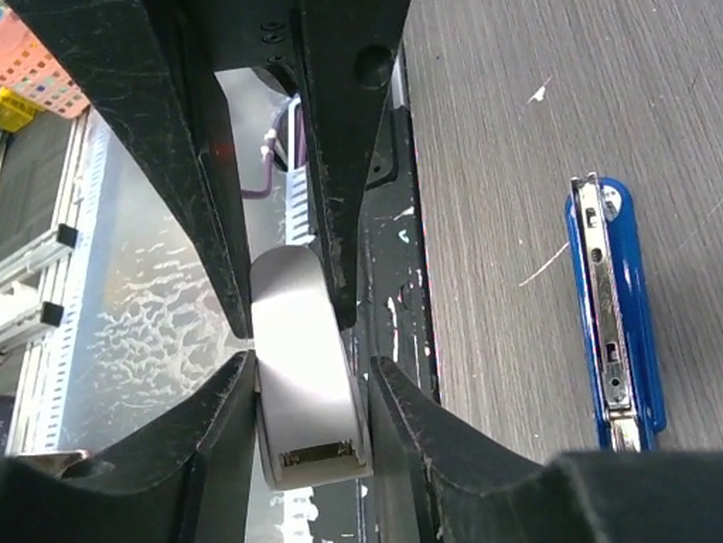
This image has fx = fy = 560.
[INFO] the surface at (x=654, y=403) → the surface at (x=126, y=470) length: 292 millimetres
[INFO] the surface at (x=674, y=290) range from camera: 313 millimetres
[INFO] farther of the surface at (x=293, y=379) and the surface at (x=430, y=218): the surface at (x=430, y=218)
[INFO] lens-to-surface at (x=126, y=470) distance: 68 millimetres
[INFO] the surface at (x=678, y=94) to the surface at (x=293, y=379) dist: 329 millimetres
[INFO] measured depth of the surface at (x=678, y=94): 352 millimetres
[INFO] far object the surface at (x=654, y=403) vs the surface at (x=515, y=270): the surface at (x=515, y=270)
